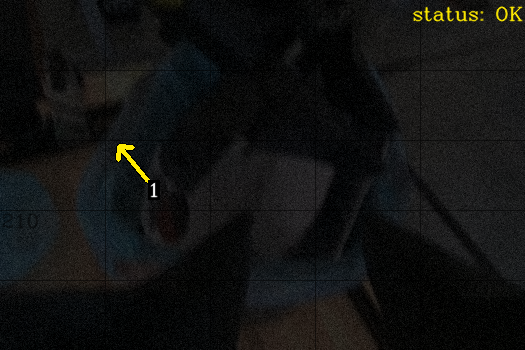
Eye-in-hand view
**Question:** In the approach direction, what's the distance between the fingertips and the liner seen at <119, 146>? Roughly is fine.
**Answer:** Roughly 13 cm.

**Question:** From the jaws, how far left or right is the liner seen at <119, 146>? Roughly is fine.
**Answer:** 13 cm left.

